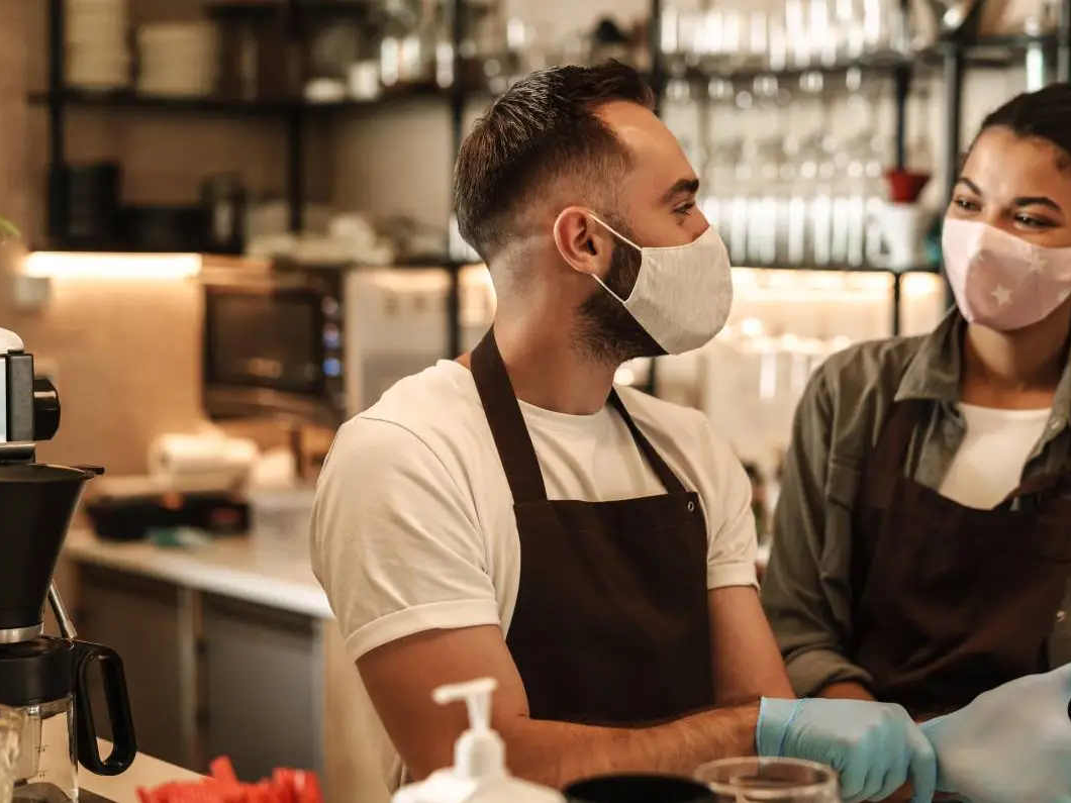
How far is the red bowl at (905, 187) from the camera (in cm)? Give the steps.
Edge pixels: (884, 177), (931, 177)
Actual span ~ 10.5 cm
Span in the image = 931 - 884 = 47 px
Focal length ~ 1670 px
Distance = focal length * actual span / span in the image = 1670 * 10.5 / 47 = 373.1 cm
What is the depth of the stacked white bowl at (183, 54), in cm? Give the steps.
Edge pixels: (138, 58), (219, 58)
Actual span ~ 25.1 cm
Span in the image = 219 - 138 = 81 px
Distance = focal length * actual span / span in the image = 1670 * 25.1 / 81 = 517.5 cm
